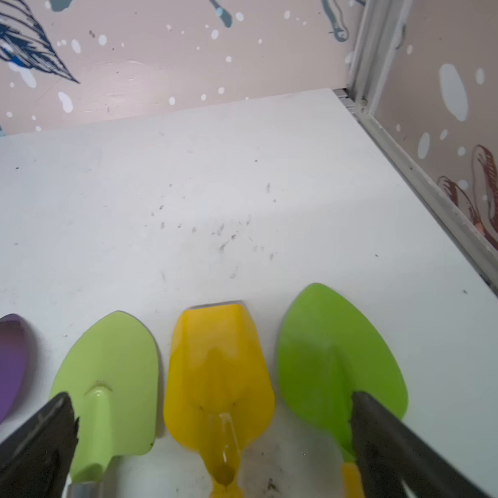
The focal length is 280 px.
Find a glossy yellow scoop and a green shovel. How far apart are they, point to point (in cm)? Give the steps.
Glossy yellow scoop: at (220, 396), depth ≈ 16.1 cm
Green shovel: at (337, 360), depth ≈ 18.1 cm
Difference across the image ≈ 7.7 cm
Depth difference = 18.1 - 16.1 = 2.0 cm
Total distance = √(difference across the image² + depth difference²) = √(7.7² + 2.0²) = 8.0 cm
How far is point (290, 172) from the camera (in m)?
0.33
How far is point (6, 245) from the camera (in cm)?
28.8
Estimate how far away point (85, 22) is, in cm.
38.6
